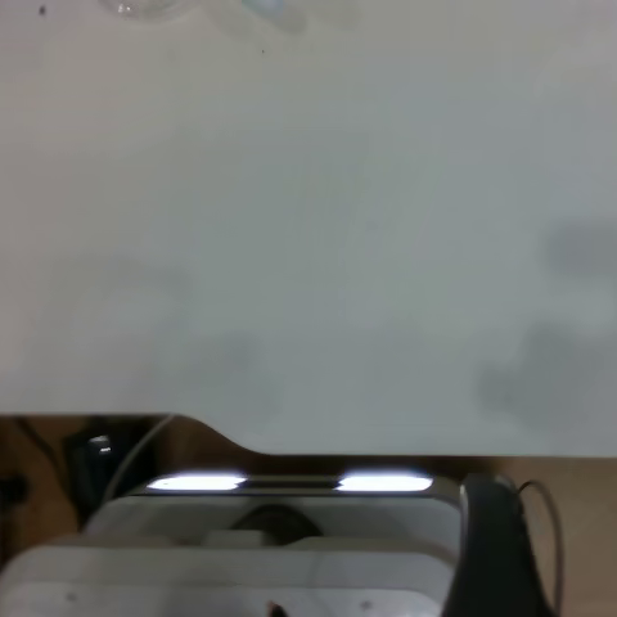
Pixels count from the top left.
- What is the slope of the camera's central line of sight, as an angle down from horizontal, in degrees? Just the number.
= 76
